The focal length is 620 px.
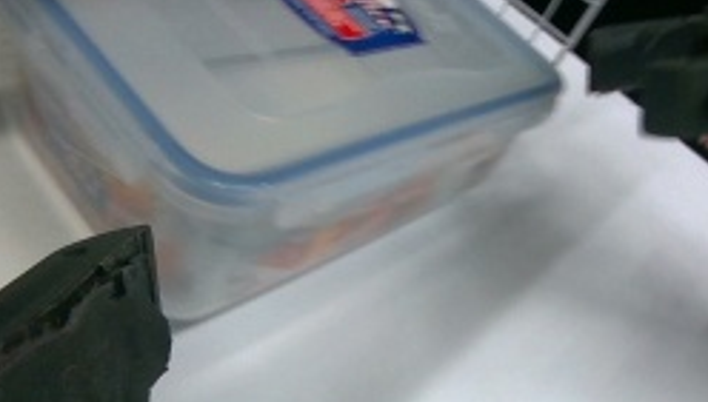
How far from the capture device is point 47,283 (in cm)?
7.5

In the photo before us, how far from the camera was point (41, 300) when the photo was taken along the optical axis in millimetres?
71

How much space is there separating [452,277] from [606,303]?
0.090m

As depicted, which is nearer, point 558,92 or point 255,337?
point 255,337

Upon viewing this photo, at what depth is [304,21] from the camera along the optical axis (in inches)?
8.59

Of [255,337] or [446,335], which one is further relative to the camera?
[446,335]

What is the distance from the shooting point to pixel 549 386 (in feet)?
0.828

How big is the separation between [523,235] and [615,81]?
0.387 feet

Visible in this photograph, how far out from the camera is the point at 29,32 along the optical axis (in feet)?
0.582

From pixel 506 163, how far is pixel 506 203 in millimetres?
38

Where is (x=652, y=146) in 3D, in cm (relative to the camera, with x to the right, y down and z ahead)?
(22.9, -4.2, 46.0)

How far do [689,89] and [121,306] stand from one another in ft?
0.596

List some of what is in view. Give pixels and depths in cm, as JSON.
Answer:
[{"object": "container", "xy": [261, 89], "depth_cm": 18.3}]

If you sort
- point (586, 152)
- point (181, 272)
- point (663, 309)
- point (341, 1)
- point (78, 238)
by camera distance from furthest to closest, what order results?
point (586, 152)
point (663, 309)
point (341, 1)
point (78, 238)
point (181, 272)

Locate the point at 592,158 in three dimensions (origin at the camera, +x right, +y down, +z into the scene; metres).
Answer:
(0.160, -0.029, 0.407)

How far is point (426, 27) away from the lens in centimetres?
25.0

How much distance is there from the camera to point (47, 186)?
0.709 feet

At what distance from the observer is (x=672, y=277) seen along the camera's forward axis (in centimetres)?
34.4
